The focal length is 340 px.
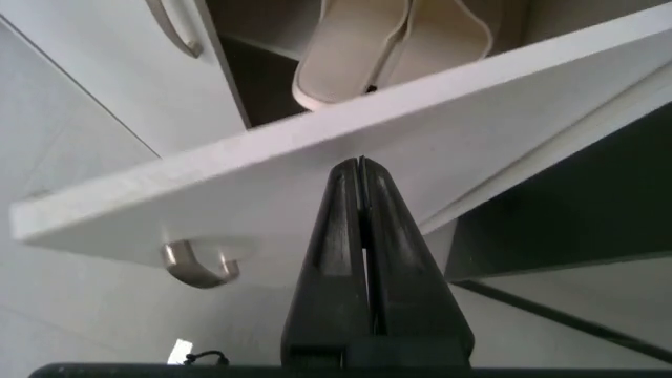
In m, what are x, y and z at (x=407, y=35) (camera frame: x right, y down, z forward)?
(0.082, -0.168, 0.382)

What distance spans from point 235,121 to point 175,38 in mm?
161

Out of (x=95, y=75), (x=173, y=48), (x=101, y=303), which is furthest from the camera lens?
(x=101, y=303)

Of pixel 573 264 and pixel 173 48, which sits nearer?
pixel 173 48

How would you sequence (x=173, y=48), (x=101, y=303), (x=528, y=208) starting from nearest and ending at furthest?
(x=173, y=48)
(x=528, y=208)
(x=101, y=303)

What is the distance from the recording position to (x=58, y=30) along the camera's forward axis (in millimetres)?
360

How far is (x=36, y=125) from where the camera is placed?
1.014m

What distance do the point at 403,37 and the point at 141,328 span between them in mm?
924

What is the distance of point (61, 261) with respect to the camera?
91.2 centimetres

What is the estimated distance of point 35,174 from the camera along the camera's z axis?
0.975 meters

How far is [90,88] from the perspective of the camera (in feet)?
1.605

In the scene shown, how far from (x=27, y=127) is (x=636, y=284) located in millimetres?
1456

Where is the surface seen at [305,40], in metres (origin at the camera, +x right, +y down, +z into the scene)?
(-0.032, -0.165, 0.388)

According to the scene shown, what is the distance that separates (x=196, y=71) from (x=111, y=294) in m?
0.811

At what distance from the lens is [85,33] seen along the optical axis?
0.347 m

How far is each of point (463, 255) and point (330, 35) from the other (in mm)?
636

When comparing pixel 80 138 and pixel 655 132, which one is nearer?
pixel 655 132

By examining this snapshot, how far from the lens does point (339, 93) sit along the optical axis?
35.8cm

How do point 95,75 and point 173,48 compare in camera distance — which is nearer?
point 173,48

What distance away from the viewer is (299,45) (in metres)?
0.385

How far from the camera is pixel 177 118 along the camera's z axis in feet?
1.594

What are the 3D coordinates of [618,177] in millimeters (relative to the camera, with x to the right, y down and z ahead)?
(351, -11, 422)

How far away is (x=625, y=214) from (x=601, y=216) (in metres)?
0.036
